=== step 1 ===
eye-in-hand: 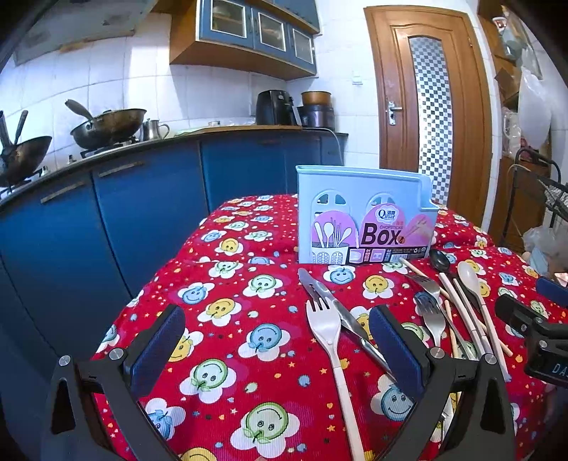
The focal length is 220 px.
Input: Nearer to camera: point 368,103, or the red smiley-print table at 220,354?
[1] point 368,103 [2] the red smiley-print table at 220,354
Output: 2
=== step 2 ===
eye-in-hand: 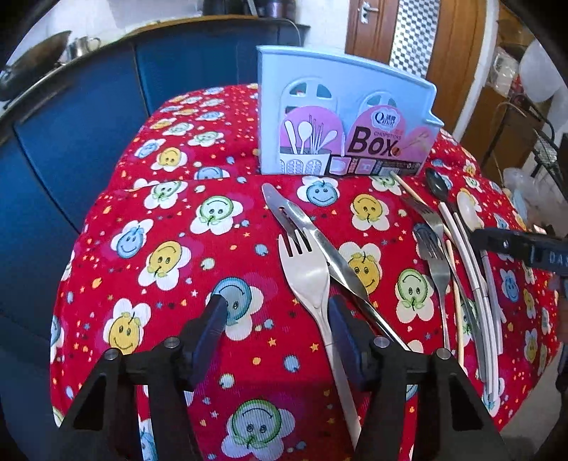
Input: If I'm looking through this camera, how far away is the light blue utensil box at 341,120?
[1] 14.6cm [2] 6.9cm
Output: 1
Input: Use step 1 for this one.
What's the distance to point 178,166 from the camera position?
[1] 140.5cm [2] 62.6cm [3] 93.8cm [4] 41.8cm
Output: 2
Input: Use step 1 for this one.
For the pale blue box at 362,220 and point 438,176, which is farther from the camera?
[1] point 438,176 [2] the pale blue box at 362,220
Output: 1
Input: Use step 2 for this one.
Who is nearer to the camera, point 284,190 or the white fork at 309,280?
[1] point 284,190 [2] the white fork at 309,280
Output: 2
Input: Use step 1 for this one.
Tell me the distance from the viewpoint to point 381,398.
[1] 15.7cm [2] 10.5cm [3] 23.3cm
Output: 2
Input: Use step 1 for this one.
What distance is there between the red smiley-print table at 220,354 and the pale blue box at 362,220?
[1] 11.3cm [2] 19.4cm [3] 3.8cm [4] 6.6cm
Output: 2
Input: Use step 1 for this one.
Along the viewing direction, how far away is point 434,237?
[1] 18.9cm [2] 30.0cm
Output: 2
